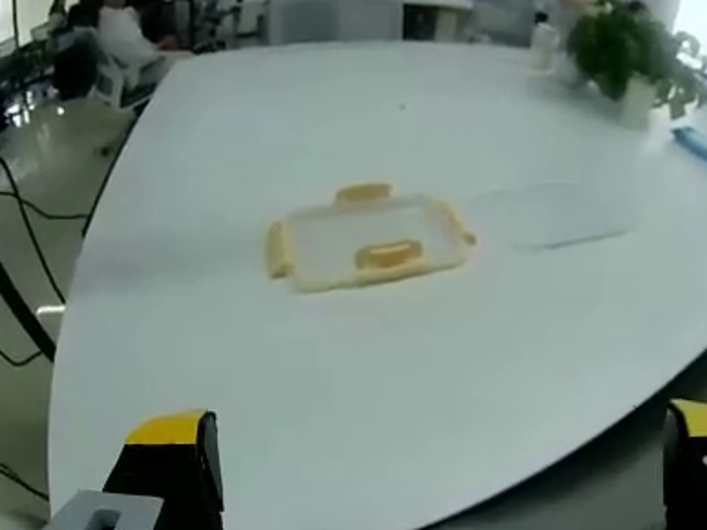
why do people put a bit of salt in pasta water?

It seasons the pasta as it cooks.

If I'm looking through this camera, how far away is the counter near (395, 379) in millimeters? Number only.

281

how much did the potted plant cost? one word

Unknown

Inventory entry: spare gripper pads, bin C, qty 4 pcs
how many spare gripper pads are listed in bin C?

The entry lists 4 pcs of spare gripper pads in bin C.

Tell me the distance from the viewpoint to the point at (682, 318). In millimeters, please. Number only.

296

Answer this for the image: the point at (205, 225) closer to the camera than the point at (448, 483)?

no

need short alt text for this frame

Clear lid with yellow latches on a white table

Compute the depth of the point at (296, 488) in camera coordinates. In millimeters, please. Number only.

222

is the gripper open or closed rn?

It looks open, with the two yellow-tipped black fingers far apart.

